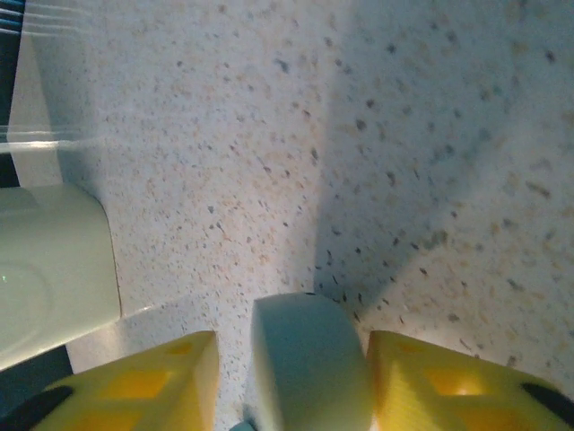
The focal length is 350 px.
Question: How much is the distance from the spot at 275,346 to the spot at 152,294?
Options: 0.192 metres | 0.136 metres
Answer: 0.192 metres

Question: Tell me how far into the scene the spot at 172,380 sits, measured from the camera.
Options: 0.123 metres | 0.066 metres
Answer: 0.066 metres

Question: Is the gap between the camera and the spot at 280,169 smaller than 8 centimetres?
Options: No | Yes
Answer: No

